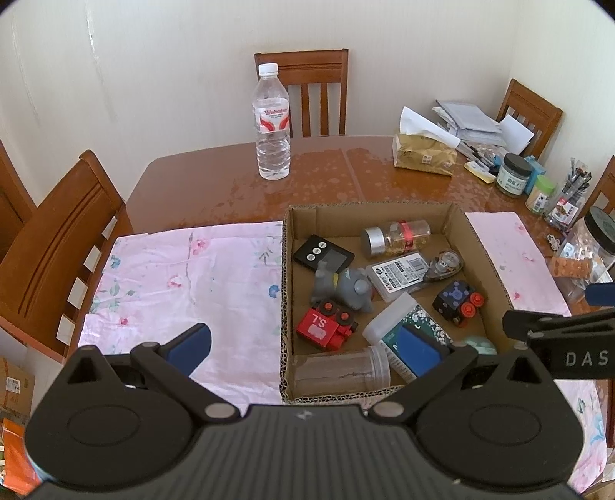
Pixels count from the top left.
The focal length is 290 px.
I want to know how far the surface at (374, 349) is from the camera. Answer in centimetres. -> Around 25.0 cm.
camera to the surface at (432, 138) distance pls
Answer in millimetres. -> About 497 mm.
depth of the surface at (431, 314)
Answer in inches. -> 12.5 in or so.
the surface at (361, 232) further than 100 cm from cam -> No.
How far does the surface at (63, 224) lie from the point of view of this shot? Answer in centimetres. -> About 38.9 cm from the camera.
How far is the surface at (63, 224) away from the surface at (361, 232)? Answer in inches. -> They're about 20.8 in apart.
